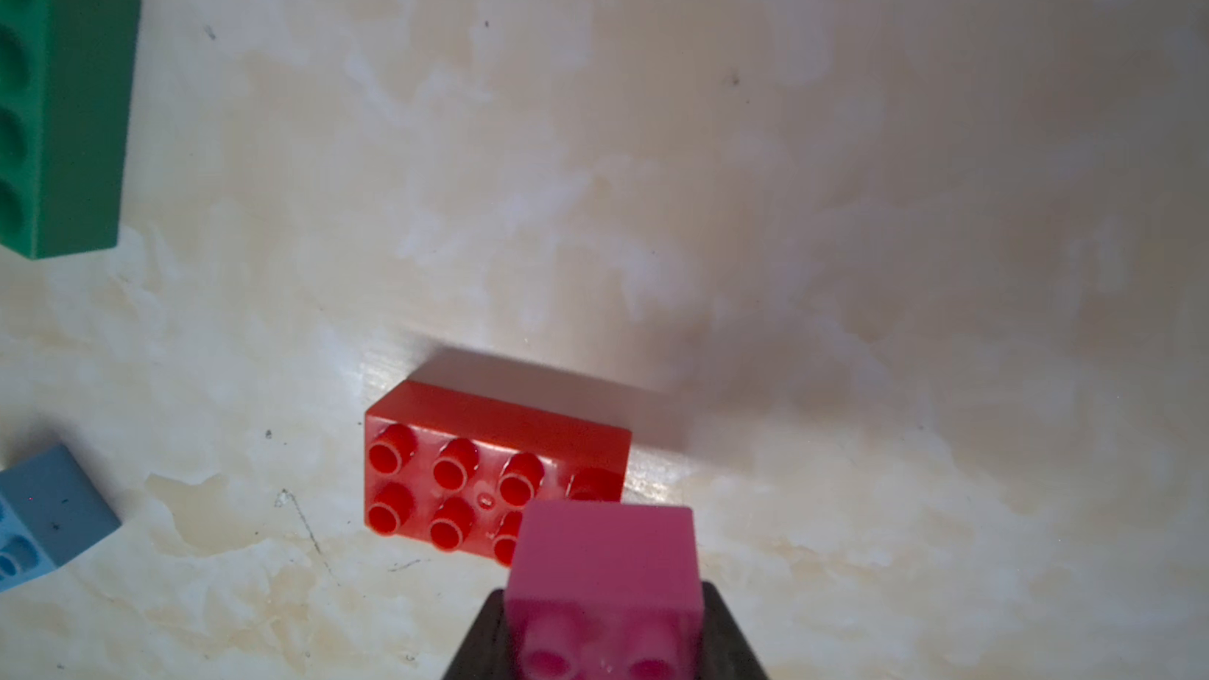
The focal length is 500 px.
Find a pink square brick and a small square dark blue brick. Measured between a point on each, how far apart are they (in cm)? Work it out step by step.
Pink square brick: at (604, 576), depth ≈ 8.2 cm
Small square dark blue brick: at (30, 514), depth ≈ 14.9 cm
Gap in the image plane ≈ 17.4 cm
Depth gap = 14.9 - 8.2 = 6.7 cm
Total distance = √(gap in the image plane² + depth gap²) = √(17.4² + 6.7²) = 18.6 cm
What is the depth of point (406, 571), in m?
0.157
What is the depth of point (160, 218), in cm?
13.3
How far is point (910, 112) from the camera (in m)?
0.103
